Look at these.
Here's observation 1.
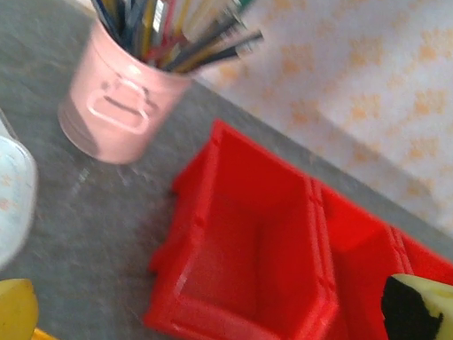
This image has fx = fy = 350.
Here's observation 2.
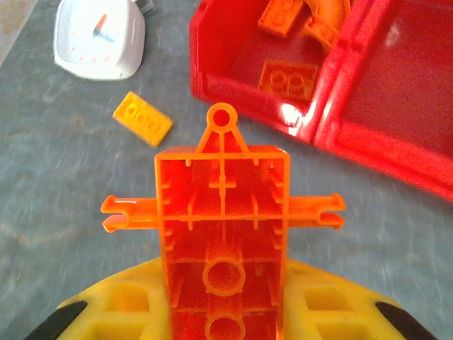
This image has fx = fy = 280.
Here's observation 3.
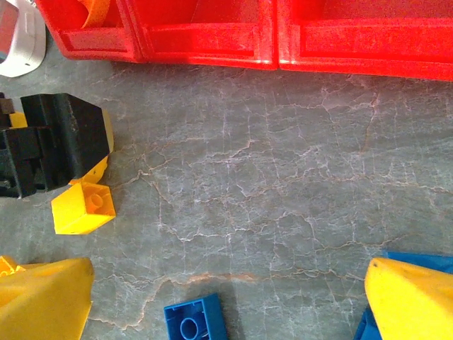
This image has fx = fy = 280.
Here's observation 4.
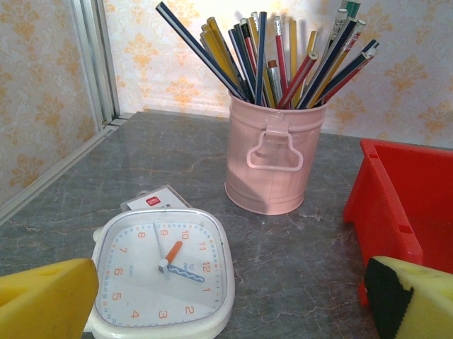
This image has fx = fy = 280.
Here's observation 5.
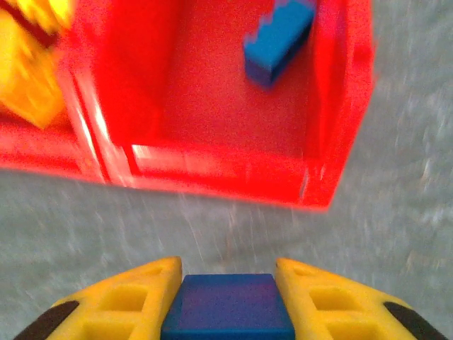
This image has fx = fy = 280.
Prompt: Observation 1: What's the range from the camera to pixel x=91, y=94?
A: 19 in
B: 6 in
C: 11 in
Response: C

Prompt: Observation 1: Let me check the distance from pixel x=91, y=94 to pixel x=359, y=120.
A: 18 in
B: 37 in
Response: A

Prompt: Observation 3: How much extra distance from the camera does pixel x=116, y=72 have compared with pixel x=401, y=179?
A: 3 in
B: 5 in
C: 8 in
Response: B

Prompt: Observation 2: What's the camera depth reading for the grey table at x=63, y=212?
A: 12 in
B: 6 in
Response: A

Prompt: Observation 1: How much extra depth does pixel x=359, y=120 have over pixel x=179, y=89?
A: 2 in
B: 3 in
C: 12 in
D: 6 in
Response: C

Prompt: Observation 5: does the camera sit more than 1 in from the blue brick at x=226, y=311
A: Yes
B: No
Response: A

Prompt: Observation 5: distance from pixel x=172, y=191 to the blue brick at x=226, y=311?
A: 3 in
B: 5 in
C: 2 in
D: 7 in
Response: B

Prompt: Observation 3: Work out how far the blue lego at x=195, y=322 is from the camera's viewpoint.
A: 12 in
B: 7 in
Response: B

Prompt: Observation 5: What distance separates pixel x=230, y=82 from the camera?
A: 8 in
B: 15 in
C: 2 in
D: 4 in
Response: A

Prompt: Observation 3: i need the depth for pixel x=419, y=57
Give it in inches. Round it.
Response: 6 in

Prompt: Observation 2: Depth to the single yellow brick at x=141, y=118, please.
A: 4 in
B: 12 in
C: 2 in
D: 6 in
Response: B

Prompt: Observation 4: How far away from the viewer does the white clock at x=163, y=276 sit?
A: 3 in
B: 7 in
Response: B

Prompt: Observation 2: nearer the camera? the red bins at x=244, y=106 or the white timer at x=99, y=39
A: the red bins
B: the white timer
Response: A

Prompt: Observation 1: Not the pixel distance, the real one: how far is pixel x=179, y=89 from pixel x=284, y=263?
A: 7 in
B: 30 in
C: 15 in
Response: A

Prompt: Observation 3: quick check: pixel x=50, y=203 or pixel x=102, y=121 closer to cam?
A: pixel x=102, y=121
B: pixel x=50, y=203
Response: A

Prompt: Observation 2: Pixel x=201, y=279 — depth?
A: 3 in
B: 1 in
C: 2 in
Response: A

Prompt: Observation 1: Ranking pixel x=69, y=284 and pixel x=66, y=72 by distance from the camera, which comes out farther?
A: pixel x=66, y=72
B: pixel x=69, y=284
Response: A

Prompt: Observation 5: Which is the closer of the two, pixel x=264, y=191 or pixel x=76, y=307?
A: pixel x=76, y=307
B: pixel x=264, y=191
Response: A

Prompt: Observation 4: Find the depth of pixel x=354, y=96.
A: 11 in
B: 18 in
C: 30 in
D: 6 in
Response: B

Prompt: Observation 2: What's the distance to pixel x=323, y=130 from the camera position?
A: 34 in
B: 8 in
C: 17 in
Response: B

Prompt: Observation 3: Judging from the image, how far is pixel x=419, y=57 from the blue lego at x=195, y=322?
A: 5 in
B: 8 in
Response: B

